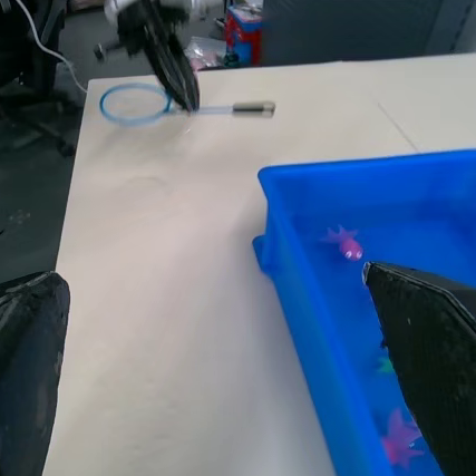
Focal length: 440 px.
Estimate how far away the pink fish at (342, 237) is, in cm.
34.6
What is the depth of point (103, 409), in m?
0.276
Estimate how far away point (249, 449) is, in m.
0.256
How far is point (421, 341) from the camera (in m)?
0.077
